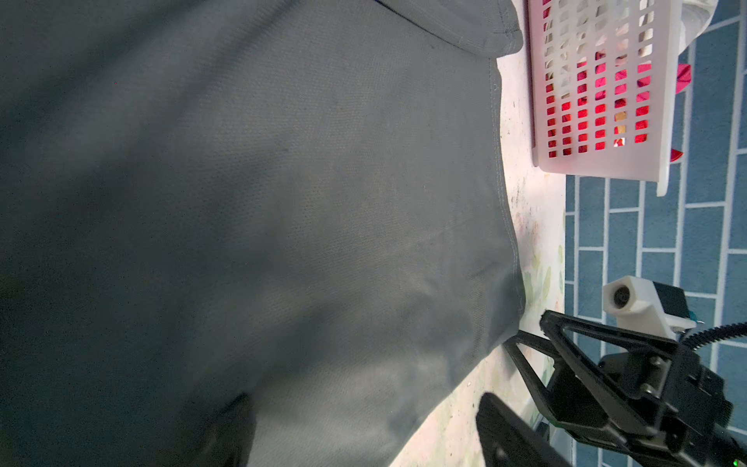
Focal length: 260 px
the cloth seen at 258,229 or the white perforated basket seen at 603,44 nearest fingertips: the cloth
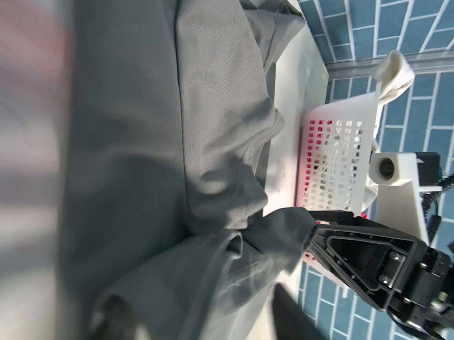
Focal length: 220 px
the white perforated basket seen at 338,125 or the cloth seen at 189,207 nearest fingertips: the cloth
